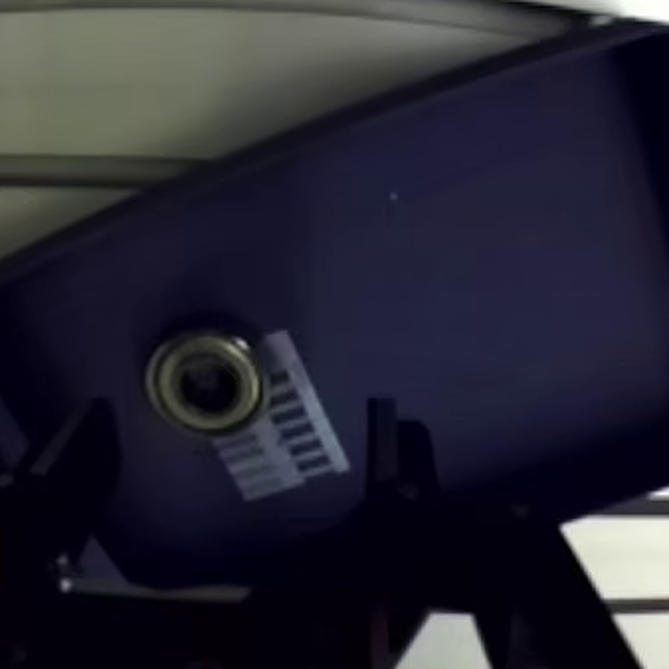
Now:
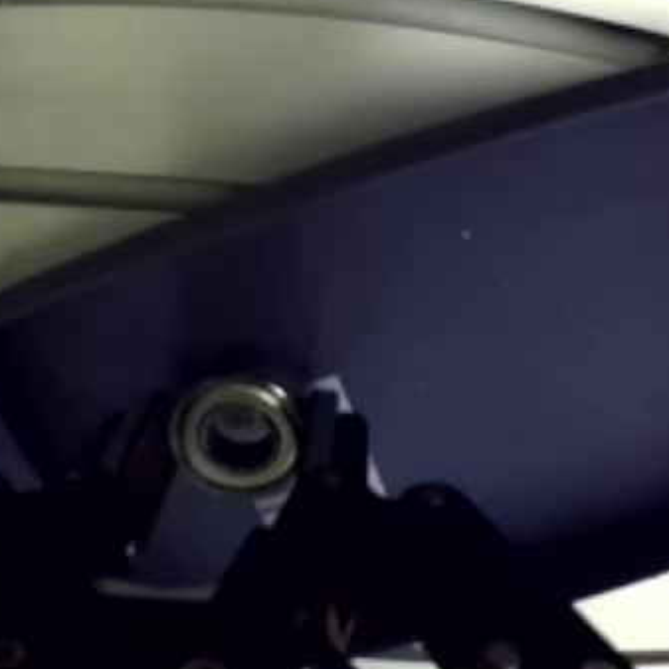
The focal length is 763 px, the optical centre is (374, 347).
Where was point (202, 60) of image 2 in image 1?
[158, 52]
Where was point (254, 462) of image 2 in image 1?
[220, 406]
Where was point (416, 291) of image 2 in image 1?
[354, 250]
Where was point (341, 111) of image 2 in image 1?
[280, 92]
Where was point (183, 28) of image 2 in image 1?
[140, 25]
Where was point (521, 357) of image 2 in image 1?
[455, 308]
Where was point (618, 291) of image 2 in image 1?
[542, 245]
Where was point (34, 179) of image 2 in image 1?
[15, 164]
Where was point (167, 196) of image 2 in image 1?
[132, 175]
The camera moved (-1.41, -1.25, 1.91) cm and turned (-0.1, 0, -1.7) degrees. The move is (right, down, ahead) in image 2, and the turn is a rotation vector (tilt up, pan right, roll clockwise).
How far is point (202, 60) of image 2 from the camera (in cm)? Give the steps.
Match in image 1: (158, 52)
Lens distortion: too large to triangulate
Depth ≈ 15.8 cm
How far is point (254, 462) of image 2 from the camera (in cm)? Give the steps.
Match in image 1: (220, 406)
Lens distortion: small
Without the rotation = (220, 406) rotated by (0.1, 0, 1.7) degrees = (218, 400)
Disparity in y = 400 − 462 = -62 px
Pixels from centre = 400 − 347 = 53 px
Depth = (focal length × move down − pixels from centre × move ahead) ÷ disparity = (763 × (-1.25) − 53 × 1.91) ÷ (-62) = (-953.75 − 101.23) ÷ (-62) = -1054.98 ÷ (-62) = 17.0 cm
